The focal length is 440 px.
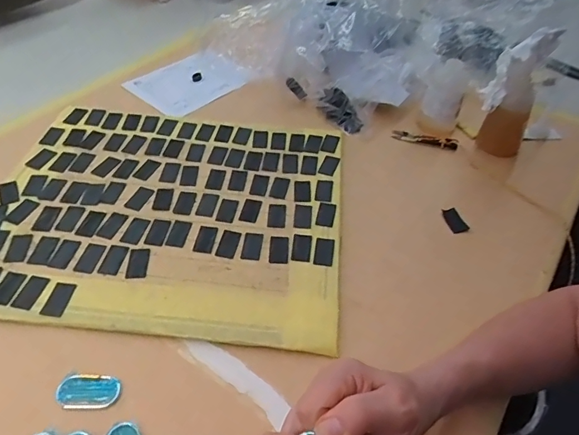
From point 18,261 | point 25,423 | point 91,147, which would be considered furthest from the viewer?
point 91,147

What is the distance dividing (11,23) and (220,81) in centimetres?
54.8

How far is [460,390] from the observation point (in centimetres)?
34.9

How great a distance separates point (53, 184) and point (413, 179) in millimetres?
506

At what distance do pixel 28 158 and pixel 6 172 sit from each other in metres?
0.037

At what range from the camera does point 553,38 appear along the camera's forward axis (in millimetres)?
524

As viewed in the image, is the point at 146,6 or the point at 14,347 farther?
the point at 146,6

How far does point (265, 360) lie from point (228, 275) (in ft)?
0.368

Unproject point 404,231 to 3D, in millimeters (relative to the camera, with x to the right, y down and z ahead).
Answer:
(153, 19, 583)

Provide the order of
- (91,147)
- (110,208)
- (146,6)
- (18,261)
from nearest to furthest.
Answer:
(18,261) → (110,208) → (91,147) → (146,6)

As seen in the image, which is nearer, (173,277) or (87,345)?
(87,345)

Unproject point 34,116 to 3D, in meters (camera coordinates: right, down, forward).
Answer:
(-0.420, -0.167, 0.721)

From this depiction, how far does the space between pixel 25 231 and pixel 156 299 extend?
0.205m

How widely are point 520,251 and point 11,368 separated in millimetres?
589

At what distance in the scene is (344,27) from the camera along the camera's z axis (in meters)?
0.729

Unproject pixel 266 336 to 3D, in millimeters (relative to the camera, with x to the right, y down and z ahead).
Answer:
(-24, 125, 460)

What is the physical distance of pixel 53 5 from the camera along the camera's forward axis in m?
1.011

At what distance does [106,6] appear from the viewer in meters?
1.063

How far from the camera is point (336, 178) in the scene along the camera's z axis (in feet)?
2.071

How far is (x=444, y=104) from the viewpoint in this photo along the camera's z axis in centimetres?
65.4

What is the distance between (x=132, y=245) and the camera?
53.8cm

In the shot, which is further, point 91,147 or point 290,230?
point 91,147

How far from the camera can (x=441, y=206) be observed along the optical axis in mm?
596
